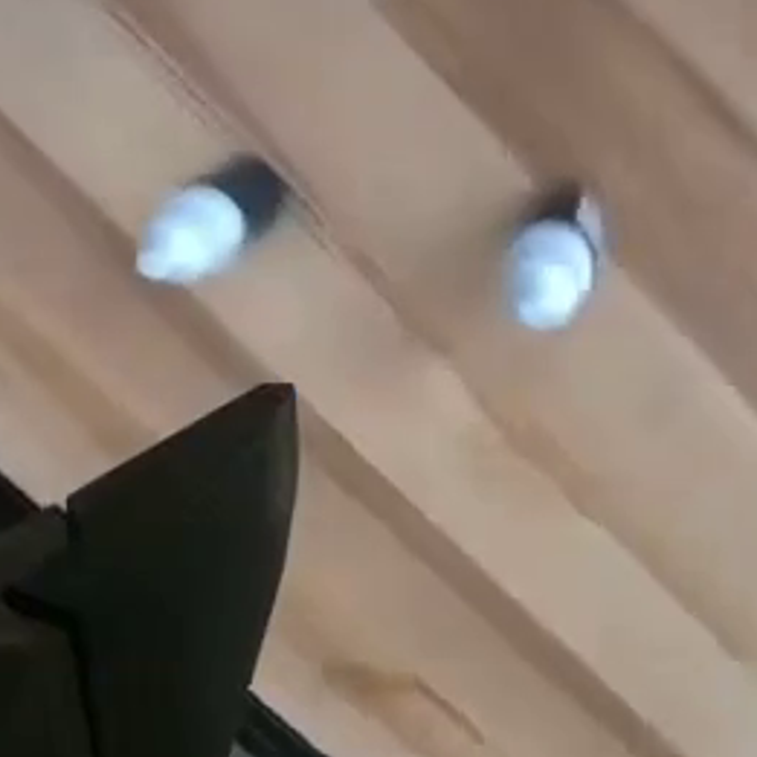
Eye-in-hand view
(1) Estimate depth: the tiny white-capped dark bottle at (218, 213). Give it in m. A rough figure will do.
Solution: around 0.19 m
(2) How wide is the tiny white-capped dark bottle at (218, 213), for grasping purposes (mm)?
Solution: around 18 mm
